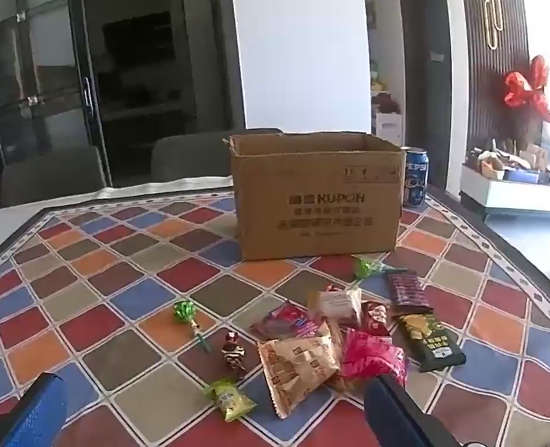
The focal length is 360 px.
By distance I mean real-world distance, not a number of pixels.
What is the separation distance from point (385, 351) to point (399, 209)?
0.25 metres

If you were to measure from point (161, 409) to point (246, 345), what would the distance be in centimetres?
10.9

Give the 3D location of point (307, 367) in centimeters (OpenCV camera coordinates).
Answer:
(2.8, 11.3, 27.1)

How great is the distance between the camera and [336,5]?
4.681ft

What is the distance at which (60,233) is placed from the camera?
0.63m

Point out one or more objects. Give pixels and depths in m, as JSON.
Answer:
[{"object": "maroon bar", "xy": [408, 289], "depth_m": 0.411}, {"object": "open cardboard box", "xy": [317, 201], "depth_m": 0.469}, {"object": "yellow-green candy", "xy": [232, 400], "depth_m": 0.262}, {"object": "Pepsi can", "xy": [416, 178], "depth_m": 0.665}, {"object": "tan packet", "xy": [296, 368], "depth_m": 0.271}, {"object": "pink packet", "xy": [373, 356], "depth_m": 0.278}]

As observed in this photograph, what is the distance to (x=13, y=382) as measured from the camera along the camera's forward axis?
0.27m

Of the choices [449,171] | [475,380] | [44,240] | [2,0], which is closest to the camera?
[475,380]

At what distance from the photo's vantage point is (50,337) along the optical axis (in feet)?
1.12

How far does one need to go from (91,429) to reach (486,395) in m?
0.35

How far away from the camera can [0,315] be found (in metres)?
0.38

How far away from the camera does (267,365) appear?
0.27m

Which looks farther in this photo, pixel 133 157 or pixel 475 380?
pixel 133 157

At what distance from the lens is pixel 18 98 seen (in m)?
1.51

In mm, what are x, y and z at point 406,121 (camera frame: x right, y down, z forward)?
(1421, -1098, 3561)

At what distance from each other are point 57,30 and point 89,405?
1888mm

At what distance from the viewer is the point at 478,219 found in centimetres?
62.9

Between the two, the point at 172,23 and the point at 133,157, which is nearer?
the point at 172,23
